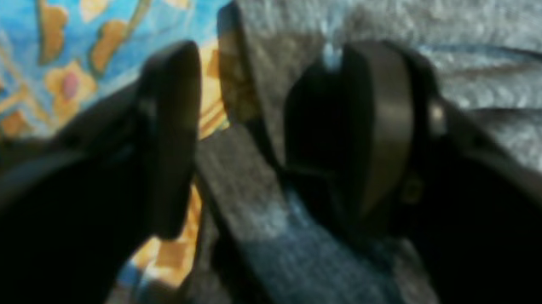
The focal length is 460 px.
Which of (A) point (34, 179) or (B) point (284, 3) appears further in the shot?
(B) point (284, 3)

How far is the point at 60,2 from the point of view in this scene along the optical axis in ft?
0.40

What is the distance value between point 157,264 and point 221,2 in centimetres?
7.4

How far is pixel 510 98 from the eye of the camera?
0.12m

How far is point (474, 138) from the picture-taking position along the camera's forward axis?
0.08 metres

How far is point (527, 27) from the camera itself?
122 mm

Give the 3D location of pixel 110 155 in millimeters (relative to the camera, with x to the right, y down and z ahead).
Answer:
(-27, 0, 81)

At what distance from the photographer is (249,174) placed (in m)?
0.12

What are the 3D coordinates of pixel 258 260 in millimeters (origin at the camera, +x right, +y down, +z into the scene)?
(-3, 26, 118)

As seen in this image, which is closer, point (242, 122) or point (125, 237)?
point (125, 237)

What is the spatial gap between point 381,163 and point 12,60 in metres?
0.10

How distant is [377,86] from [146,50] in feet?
0.23

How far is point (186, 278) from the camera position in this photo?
5.15 inches

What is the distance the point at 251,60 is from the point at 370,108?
0.04 metres

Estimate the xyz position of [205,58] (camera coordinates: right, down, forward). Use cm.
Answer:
(-1.8, -2.6, 12.8)

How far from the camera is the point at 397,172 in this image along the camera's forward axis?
8.8 cm

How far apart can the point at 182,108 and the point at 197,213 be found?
0.04 metres

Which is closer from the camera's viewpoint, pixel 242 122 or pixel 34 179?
pixel 34 179

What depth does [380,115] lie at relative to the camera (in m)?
0.09

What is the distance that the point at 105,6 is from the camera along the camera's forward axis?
0.12 m

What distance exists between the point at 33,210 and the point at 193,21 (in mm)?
75
